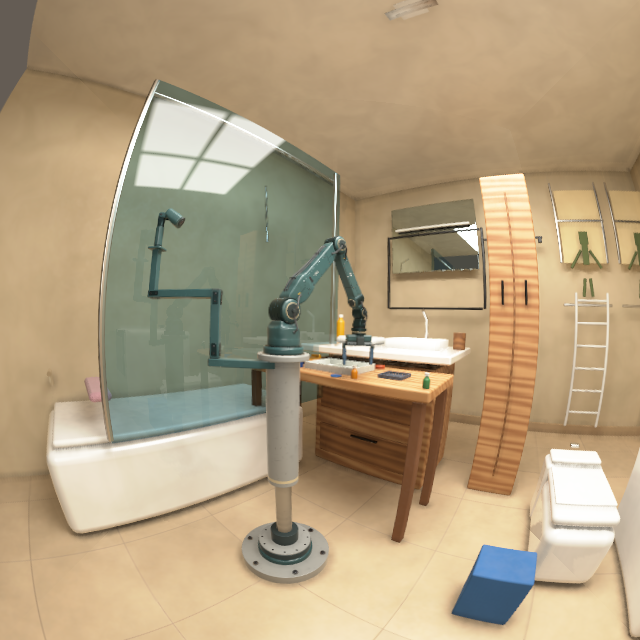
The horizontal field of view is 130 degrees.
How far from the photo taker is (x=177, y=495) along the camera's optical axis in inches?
43.52

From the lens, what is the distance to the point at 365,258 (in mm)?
3496

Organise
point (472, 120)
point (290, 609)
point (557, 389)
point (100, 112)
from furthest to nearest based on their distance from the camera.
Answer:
1. point (557, 389)
2. point (472, 120)
3. point (100, 112)
4. point (290, 609)

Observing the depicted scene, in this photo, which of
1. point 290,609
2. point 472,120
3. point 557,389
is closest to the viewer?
point 290,609

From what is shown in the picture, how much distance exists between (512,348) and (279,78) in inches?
89.42

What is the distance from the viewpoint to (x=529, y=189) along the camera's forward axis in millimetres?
2176

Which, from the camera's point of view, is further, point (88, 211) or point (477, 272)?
point (477, 272)

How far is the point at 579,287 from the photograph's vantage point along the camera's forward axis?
1898 mm

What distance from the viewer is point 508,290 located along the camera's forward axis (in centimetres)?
131.9

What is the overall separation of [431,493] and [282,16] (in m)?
2.917

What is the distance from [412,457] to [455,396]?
205.7cm

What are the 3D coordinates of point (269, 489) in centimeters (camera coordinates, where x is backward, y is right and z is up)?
(-147.6, -30.6, -102.8)

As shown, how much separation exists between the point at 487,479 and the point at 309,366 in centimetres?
130.4

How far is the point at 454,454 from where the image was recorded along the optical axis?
1893mm

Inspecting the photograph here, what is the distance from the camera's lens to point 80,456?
77.2cm

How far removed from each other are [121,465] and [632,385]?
12.955 feet

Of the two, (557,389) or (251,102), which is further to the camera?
(557,389)

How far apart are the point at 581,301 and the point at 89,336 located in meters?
3.752

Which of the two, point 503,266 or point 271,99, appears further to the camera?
point 271,99

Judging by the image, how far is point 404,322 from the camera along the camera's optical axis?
3148 millimetres

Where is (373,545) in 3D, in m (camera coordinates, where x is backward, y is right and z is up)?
(-0.992, 0.247, -1.042)

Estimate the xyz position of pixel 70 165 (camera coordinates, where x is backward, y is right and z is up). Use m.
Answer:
(-1.091, -1.589, 0.984)

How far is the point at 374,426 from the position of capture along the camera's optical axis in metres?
1.673
